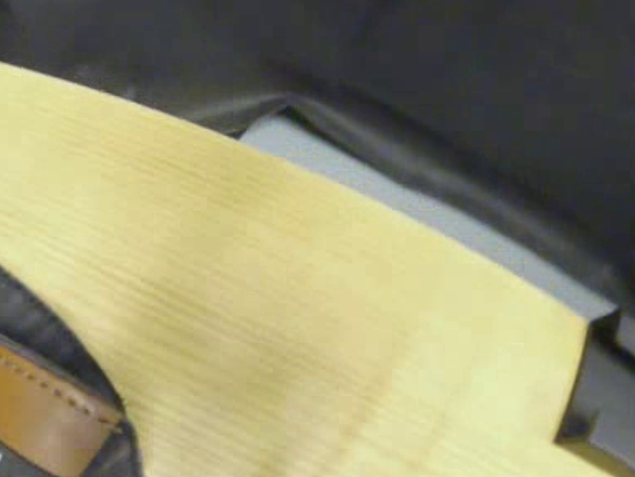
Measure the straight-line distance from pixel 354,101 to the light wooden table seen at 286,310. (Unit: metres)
0.892 metres.

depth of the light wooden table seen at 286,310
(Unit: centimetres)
15.9 centimetres.

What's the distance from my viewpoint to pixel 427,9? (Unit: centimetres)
76.2 centimetres.

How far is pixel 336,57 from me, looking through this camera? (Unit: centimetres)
89.0 centimetres.

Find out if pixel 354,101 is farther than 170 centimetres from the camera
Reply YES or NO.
NO.

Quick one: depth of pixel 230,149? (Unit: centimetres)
17.9 centimetres.

